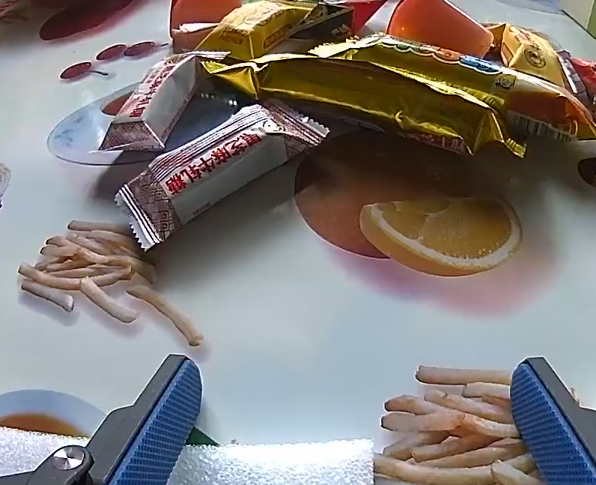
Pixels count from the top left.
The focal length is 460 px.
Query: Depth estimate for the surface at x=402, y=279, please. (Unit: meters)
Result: 0.138 m.
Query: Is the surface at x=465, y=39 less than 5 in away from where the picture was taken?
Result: No.
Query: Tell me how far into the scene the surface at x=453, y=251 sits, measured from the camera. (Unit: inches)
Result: 5.6 in.
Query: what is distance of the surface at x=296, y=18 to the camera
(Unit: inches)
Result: 9.0 in.
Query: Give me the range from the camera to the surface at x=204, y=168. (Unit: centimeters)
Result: 15.0 cm.
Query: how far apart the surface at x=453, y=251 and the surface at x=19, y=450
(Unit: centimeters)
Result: 14.9 cm.
